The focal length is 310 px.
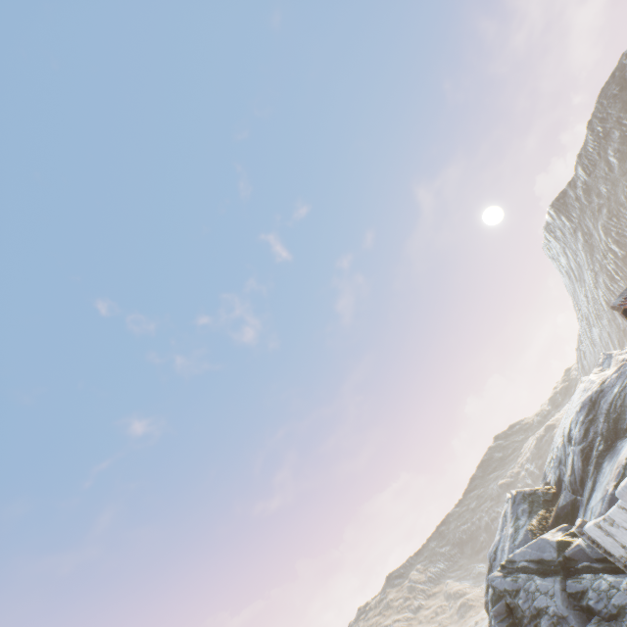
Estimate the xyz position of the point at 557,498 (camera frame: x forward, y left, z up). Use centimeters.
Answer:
(2398, -1870, -1413)

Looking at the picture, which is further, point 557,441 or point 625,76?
point 625,76

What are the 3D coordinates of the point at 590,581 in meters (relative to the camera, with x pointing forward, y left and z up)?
(14.95, -13.19, -12.77)

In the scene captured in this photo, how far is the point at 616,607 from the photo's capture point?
44.1 feet

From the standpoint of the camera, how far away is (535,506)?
23.6 m

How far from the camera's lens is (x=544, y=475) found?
29.4 metres

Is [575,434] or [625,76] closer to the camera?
[575,434]

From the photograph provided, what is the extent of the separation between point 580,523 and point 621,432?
33.6ft

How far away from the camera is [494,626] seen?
19078 mm

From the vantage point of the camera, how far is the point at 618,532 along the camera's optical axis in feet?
40.5

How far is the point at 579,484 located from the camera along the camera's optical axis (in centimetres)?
2197

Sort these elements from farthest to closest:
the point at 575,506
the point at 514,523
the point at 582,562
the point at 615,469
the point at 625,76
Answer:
the point at 625,76 > the point at 514,523 > the point at 575,506 > the point at 615,469 > the point at 582,562

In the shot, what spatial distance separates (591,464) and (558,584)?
31.5 ft

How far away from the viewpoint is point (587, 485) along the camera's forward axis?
21094 mm

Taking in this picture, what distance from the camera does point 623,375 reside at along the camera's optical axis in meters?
23.0

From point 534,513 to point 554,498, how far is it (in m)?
2.94

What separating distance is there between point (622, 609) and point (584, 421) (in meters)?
13.3

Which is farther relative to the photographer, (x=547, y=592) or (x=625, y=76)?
(x=625, y=76)

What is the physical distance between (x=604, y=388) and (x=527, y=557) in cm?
1430

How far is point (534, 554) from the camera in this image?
17609 millimetres

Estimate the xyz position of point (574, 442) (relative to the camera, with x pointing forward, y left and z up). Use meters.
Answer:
(23.36, -19.45, -9.60)

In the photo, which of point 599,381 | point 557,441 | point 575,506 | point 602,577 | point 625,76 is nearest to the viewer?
point 602,577

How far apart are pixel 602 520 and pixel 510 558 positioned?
329 inches
